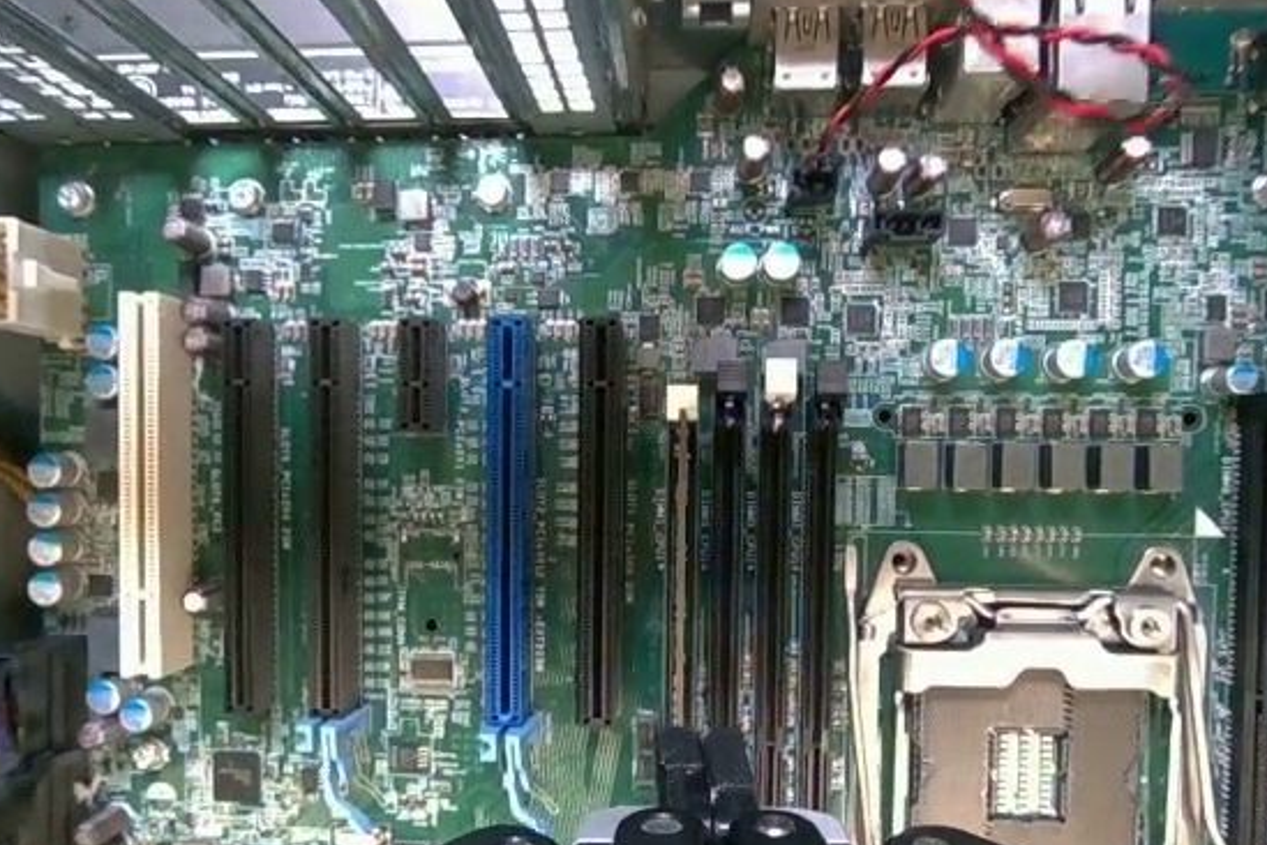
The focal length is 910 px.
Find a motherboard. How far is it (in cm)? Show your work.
Location: (476, 465)
Edge pixels: (41, 526), (1240, 465)
Apparent span = √((1240 - 41)² + (526 - 465)²) = 1201 px
True span ≈ 27.0 cm
Depth = focal length × true span / apparent span = 910 × 27.0 / 1201 = 20.5 cm
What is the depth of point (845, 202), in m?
0.20
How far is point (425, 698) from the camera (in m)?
0.21
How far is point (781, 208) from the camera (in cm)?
20.2
